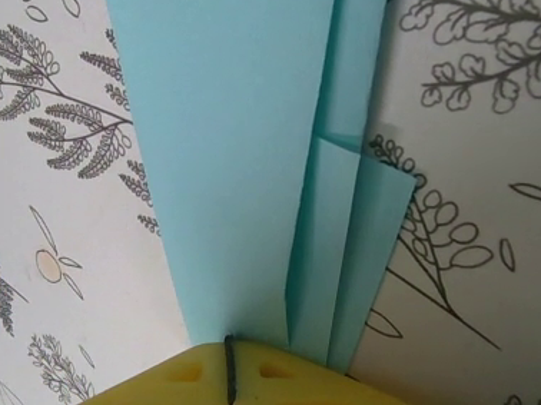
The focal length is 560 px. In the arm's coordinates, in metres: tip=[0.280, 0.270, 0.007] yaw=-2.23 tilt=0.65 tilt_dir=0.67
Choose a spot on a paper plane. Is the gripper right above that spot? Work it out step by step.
Paper plane: at (222, 59)
Where the gripper would land: (238, 366)
Offset right in the picture ≈ 0.000 m
Offset up in the picture ≈ 0.052 m
Picture right, in the arm's axes = (cos(yaw), sin(yaw)) = (cos(-2.23), sin(-2.23)) = (-0.612, -0.790)
Picture up, in the arm's axes = (-sin(yaw), cos(yaw)) = (0.790, -0.612)
Move = offset right × picture right + offset up × picture up = 0.000 × (-0.612, -0.790) + 0.052 × (0.790, -0.612) = (0.041, -0.032) m
New position = tip + move = (0.280, 0.270) + (0.041, -0.032) = (0.321, 0.238) m
Distance to move = √(0.041² + (-0.032)²) = 0.052 m
Lined up (within 0.02 m)? 0.052 ≥ 0.02, so no
